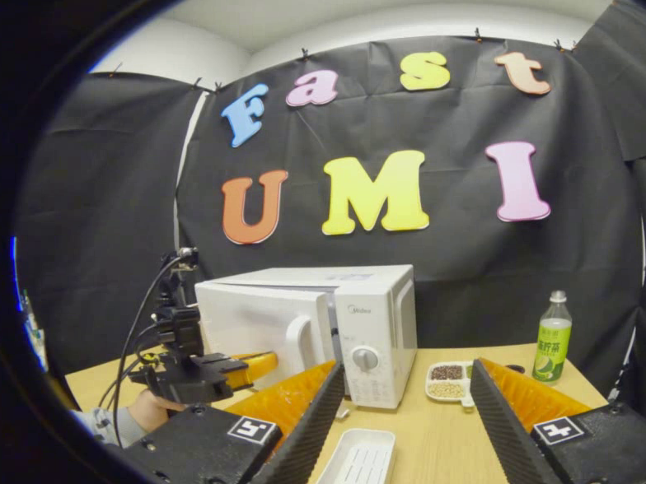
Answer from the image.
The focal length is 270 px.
depth to the spot at pixel <550, 210>	0.544 m
the spot at pixel <306, 205>/the spot at pixel <456, 246> closer to camera	the spot at pixel <456, 246>
the spot at pixel <231, 136> depth estimate	1.065 m
the spot at pixel <377, 374> z distance from camera	0.353 m
